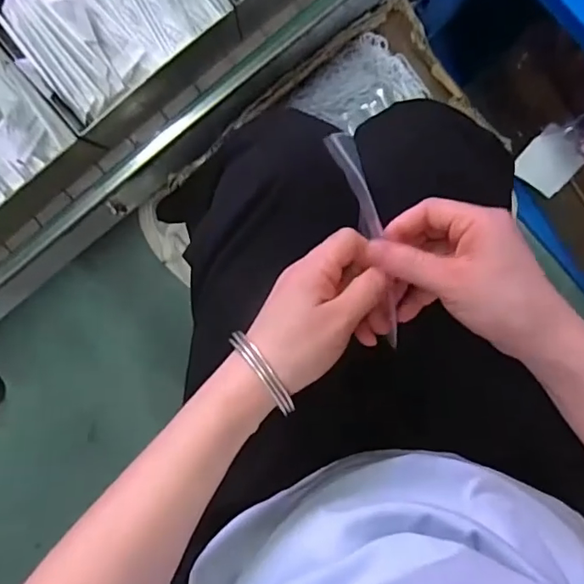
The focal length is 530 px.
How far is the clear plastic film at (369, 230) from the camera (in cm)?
34.6
